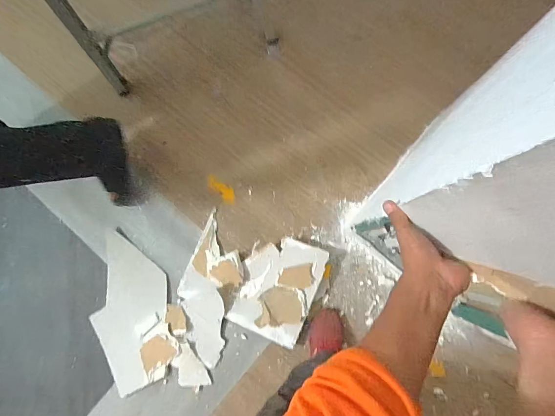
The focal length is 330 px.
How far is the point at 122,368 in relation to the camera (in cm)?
109.0

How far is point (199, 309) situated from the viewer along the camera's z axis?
3.439 feet

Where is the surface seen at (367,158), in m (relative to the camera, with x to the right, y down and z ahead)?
(0.301, -0.166, 1.113)

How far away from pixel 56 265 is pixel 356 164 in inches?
43.99

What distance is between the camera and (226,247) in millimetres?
1105

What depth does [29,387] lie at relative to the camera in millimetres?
1093

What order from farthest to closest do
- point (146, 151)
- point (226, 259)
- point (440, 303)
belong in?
1. point (146, 151)
2. point (226, 259)
3. point (440, 303)

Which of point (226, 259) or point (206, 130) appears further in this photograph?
point (206, 130)

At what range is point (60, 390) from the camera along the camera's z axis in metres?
1.126

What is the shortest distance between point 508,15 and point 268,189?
0.962 metres

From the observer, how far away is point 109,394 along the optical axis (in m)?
1.094

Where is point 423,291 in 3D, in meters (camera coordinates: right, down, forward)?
(0.161, 0.092, 0.366)

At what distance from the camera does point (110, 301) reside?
1.113 m

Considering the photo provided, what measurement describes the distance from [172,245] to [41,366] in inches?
23.33

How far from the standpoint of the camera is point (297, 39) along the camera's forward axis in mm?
1187

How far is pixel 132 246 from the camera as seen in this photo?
1.158 m

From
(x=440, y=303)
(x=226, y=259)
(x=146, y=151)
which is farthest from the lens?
(x=146, y=151)

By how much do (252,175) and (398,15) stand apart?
74.7 cm

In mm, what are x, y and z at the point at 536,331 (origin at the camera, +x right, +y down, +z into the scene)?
(253, 120, 323)

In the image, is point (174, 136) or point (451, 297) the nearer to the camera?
point (451, 297)

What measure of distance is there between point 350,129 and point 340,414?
1005 mm

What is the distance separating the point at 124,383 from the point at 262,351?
1.535 ft
